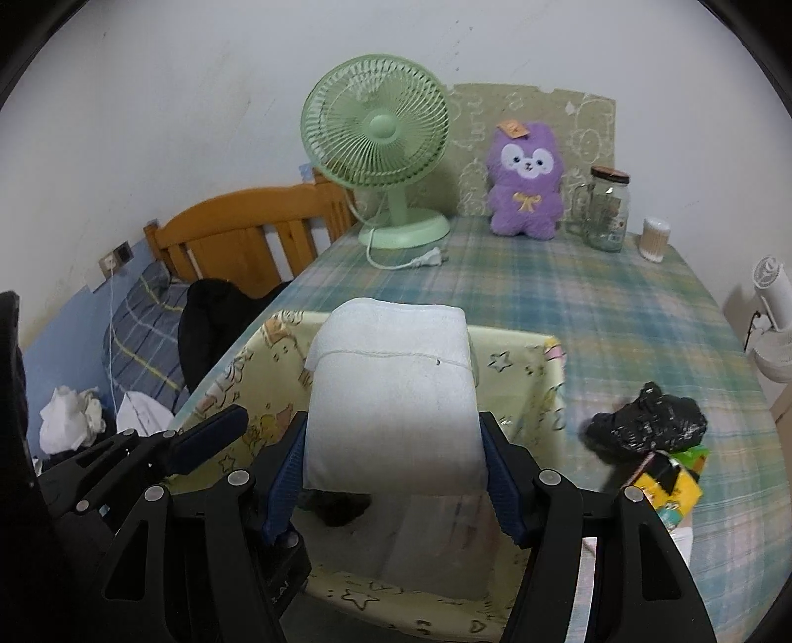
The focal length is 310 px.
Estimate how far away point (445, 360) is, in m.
0.121
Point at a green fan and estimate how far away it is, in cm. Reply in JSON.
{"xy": [375, 119], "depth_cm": 32.1}
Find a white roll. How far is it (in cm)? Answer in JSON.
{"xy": [391, 409], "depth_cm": 10.6}
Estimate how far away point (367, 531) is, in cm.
17.1
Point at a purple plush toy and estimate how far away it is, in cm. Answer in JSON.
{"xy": [526, 166], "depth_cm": 40.7}
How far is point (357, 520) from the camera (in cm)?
17.8
